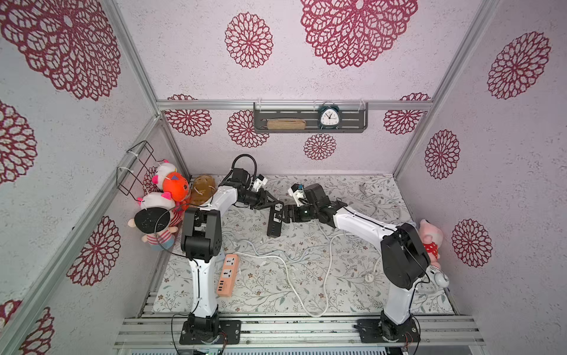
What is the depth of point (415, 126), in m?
1.055
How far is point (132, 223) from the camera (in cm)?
79.6
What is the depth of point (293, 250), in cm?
95.2
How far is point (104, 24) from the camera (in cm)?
69.3
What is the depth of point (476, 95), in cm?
77.1
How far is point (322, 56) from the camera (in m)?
0.821
